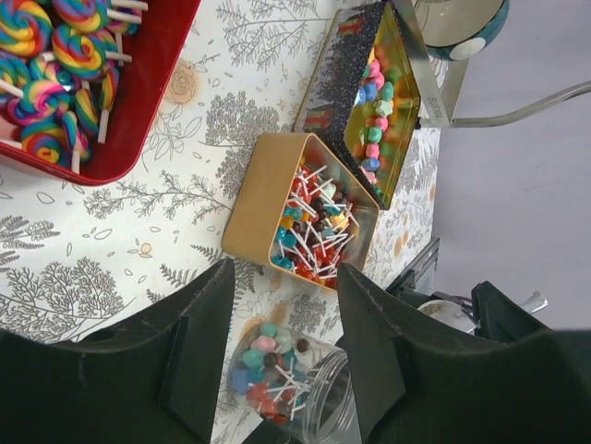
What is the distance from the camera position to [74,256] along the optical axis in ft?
0.682

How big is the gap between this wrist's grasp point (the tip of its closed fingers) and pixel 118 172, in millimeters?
88

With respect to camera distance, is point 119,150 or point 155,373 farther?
point 119,150

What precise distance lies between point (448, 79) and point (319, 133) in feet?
1.254

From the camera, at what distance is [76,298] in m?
0.213

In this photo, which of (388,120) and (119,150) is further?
(388,120)

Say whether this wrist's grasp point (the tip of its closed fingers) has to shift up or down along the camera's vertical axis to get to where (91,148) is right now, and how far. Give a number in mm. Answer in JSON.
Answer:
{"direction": "up", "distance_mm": 59}

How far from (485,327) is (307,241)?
0.605 ft

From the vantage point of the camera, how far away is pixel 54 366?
41 millimetres

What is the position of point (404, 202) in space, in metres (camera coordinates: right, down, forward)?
(0.212, -0.043, 0.664)

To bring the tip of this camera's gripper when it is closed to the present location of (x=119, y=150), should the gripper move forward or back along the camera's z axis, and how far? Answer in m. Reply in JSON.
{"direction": "forward", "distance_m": 0.027}

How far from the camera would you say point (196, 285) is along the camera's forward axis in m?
0.112

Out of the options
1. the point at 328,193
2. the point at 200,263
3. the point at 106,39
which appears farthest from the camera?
the point at 328,193

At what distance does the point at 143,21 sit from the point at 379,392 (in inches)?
8.79

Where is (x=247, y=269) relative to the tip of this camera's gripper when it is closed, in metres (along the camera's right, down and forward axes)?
(-0.036, 0.023, 0.187)

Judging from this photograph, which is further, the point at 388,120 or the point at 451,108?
the point at 451,108

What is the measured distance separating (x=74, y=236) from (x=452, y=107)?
23.32 inches

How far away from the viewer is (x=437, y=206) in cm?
88.6

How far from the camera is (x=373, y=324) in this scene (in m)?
0.086

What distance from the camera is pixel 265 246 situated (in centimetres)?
27.8

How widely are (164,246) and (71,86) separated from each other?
11.6cm

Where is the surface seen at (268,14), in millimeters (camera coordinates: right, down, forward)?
(-17, -178, 303)

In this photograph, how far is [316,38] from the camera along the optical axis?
363 mm

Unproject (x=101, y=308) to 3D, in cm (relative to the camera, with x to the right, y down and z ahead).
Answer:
(-11.8, 5.2, 22.6)

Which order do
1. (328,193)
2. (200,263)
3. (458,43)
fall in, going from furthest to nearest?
1. (458,43)
2. (328,193)
3. (200,263)

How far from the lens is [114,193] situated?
221mm

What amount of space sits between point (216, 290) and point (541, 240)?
0.873m
